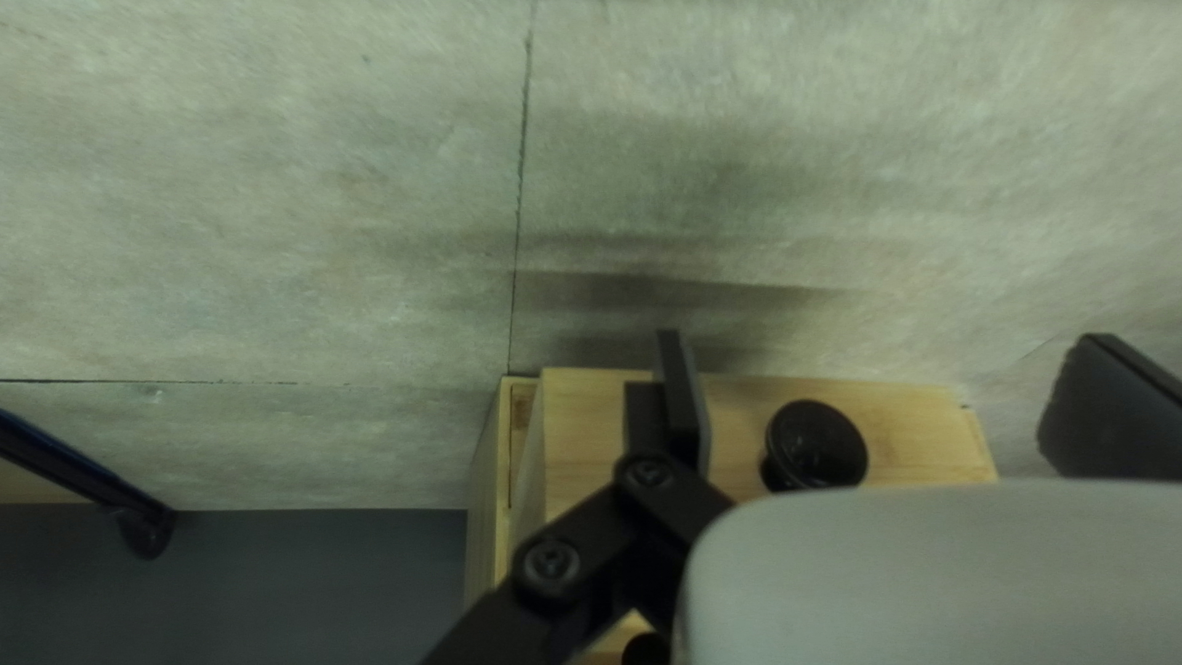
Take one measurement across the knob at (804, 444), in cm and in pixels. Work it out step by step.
Actual span ≈ 3.1 cm
Opposite edges: (765, 447), (864, 440)
Apparent span = √((864 - 765)² + (447 - 440)²) = 99 px
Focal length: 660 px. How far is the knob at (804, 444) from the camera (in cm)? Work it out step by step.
Distance from the camera = focal length × actual span / apparent span = 660 × 3.1 / 99 = 20.7 cm
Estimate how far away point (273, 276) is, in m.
0.290
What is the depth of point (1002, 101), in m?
0.217
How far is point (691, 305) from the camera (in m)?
0.326
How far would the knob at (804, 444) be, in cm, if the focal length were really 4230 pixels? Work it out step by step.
Distance from the camera = focal length × actual span / apparent span = 4230 × 3.1 / 99 = 132.5 cm
